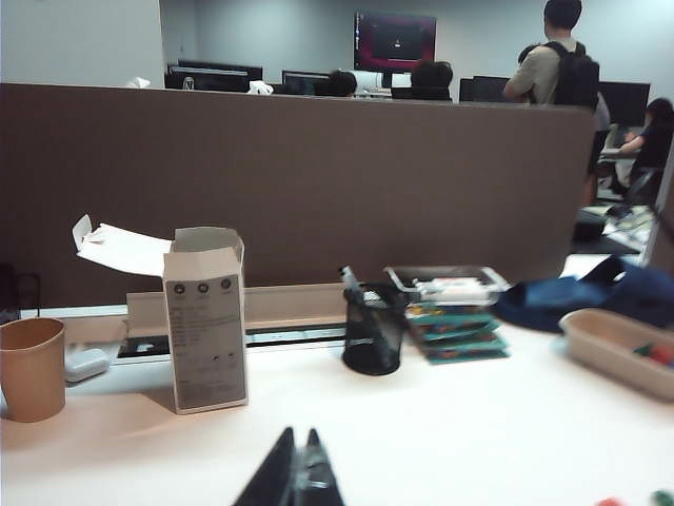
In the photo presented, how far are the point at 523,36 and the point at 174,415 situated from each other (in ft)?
14.195

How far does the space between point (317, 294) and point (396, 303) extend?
0.663 feet

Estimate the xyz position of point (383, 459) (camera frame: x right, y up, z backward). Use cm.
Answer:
(3.9, -21.2, -49.7)

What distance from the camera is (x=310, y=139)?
737 mm

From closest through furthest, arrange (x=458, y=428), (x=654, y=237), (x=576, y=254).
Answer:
(x=458, y=428) < (x=654, y=237) < (x=576, y=254)

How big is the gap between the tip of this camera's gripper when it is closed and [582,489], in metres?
0.486

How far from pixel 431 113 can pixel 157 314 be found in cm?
53.7

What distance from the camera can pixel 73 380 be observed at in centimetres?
59.5

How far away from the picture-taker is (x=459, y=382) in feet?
2.102

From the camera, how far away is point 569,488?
47.1cm

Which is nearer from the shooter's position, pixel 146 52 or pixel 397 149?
pixel 397 149

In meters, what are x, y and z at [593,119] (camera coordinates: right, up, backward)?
(0.437, 0.238, -0.850)

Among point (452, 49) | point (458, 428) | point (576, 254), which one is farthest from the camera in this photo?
point (452, 49)

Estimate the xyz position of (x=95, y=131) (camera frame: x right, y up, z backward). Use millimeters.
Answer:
(-348, 171, -667)

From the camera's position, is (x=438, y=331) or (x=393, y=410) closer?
(x=393, y=410)

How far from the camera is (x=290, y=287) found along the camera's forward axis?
80.0 centimetres

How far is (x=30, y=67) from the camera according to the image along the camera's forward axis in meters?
1.214

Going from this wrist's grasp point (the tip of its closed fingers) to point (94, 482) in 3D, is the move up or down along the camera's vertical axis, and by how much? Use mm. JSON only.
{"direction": "down", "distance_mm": 175}

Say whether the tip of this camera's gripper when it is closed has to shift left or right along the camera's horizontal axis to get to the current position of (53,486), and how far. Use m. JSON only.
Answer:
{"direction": "left", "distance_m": 0.261}

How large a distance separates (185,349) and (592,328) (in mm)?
608

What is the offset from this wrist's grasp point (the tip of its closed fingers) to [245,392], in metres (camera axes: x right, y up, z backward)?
(-0.109, -0.126, -0.471)

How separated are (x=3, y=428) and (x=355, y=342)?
41.6cm

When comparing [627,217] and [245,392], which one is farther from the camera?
[627,217]

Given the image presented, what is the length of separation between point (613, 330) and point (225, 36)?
4015mm

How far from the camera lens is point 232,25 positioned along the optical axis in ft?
12.992

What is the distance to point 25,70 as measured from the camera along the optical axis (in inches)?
47.78

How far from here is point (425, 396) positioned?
0.605m
